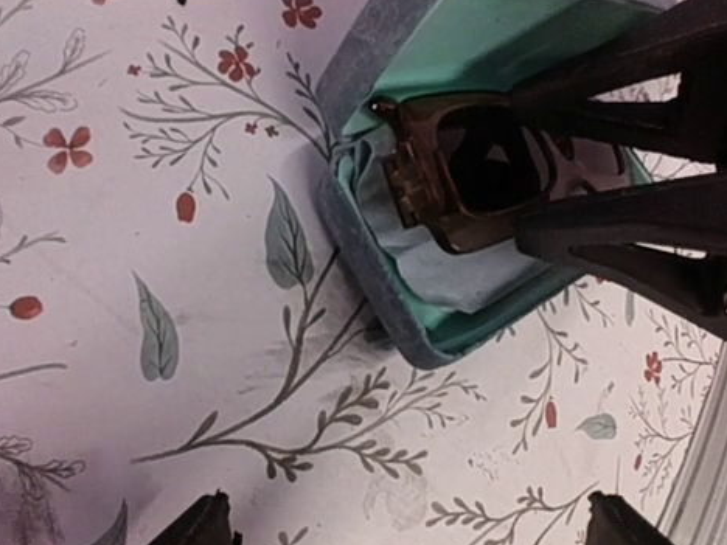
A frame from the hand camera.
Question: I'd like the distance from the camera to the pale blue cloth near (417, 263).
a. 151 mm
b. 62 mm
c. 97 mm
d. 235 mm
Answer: a

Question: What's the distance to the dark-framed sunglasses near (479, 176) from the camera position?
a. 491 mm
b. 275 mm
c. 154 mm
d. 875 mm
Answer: c

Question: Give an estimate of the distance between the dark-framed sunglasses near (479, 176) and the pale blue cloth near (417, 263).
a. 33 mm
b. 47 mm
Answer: a

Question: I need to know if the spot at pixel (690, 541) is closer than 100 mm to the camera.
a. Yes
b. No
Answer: b

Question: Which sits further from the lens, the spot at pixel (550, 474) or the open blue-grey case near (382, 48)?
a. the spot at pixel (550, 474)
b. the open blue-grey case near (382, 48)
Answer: a

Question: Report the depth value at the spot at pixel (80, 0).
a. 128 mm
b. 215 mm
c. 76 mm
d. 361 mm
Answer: a

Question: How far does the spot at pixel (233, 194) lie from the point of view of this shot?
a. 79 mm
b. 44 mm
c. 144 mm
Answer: c

